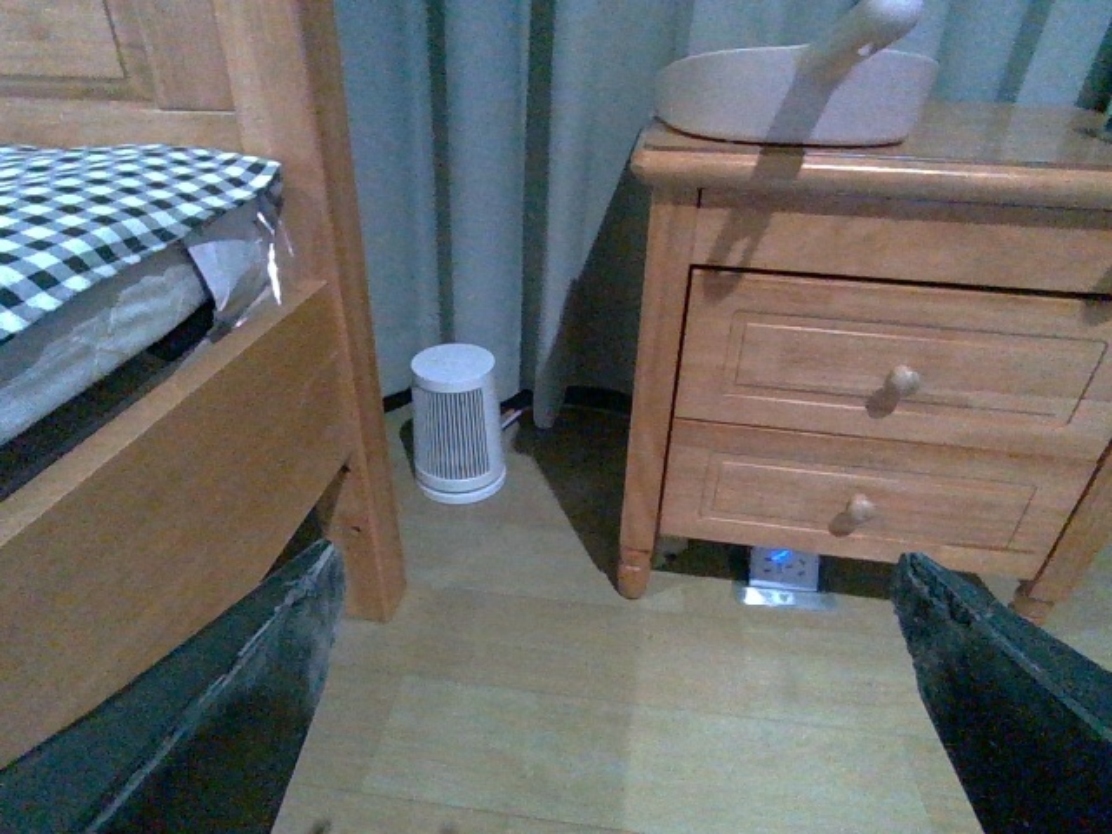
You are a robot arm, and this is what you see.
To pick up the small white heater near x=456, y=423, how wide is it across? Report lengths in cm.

Probably around 11.6 centimetres.

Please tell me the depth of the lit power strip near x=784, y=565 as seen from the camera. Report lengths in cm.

Around 78.1 centimetres.

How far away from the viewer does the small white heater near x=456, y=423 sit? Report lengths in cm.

I'd estimate 90.1 centimetres.

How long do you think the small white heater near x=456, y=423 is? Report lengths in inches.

About 8.4 inches.

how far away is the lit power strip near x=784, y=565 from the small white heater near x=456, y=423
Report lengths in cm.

The distance is about 43.6 centimetres.

